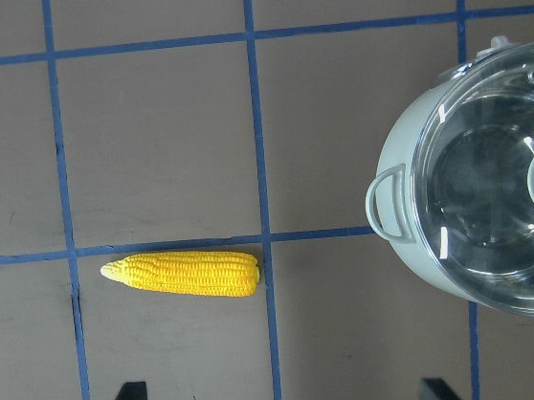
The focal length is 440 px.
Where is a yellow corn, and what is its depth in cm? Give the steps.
Pixel: (198, 273)
Edges: (100, 270), (258, 274)
Size in the image = √((258 - 100)² + (274 - 270)²) = 158 px
Real size ≈ 18.6 cm
Depth = focal length × real size / size in the image = 440 × 18.6 / 158 = 51.8 cm
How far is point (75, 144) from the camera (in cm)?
53.6
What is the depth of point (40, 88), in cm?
53.3
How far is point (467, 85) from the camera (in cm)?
38.6
